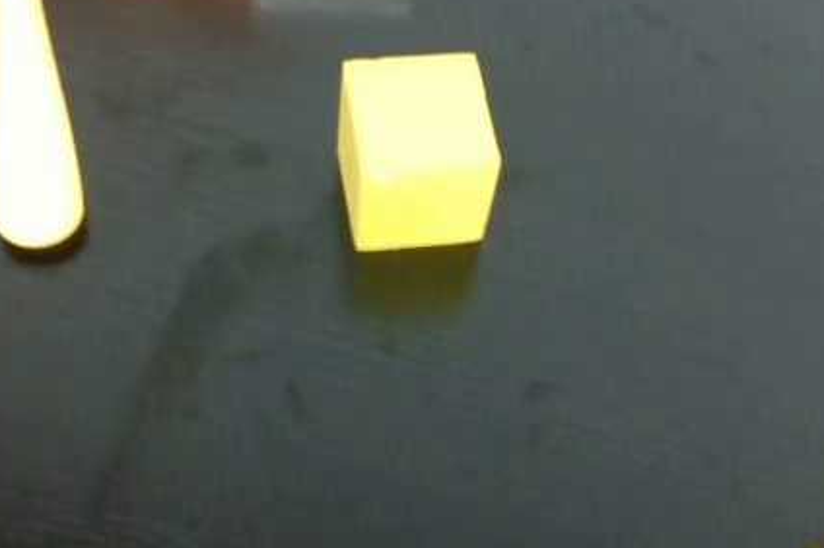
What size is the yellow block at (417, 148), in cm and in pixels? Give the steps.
True size ≈ 5.1 cm
Endpoints: (412, 54), (424, 246)
Size in pixels = √((424 - 412)² + (246 - 54)²) = 192 px
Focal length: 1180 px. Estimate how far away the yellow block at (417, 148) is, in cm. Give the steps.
Depth = focal length × true size / size in pixels = 1180 × 5.1 / 192 = 31.3 cm
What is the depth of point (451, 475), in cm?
28.8
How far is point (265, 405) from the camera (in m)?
0.29
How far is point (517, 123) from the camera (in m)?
0.35
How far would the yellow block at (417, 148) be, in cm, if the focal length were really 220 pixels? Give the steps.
Depth = focal length × true size / size in pixels = 220 × 5.1 / 192 = 5.8 cm
